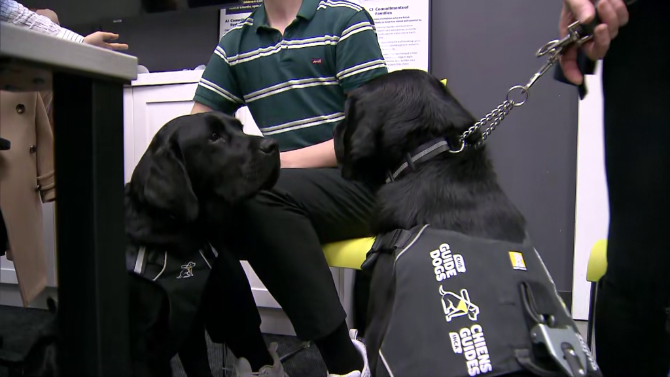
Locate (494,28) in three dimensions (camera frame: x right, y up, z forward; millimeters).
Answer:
(660, 660, 2004)

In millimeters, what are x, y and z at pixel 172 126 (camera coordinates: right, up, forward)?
(-344, 131, 1027)

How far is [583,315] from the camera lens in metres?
1.80

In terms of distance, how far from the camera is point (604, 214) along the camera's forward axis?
5.89ft

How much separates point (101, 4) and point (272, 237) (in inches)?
70.9

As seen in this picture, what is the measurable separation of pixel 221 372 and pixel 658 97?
1.13 m

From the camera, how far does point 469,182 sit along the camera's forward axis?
83cm

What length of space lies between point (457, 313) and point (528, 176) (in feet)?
4.91

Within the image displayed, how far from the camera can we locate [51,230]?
2.08 m

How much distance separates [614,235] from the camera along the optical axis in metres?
0.80

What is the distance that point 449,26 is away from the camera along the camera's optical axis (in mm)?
2053

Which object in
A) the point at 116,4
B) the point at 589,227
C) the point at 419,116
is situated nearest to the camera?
the point at 419,116

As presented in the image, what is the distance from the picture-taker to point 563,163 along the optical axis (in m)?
1.94

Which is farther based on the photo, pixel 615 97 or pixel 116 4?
pixel 116 4

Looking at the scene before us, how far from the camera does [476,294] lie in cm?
64

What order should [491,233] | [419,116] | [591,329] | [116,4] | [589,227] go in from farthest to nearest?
[116,4]
[589,227]
[591,329]
[419,116]
[491,233]

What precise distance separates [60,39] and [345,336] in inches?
31.7

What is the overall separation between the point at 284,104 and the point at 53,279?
145 cm

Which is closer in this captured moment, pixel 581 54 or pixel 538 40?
pixel 581 54

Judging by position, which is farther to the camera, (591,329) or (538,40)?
(538,40)

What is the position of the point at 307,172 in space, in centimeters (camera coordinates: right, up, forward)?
(-7, 4, 114)

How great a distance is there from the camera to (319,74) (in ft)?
4.07

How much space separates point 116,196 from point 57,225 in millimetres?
65
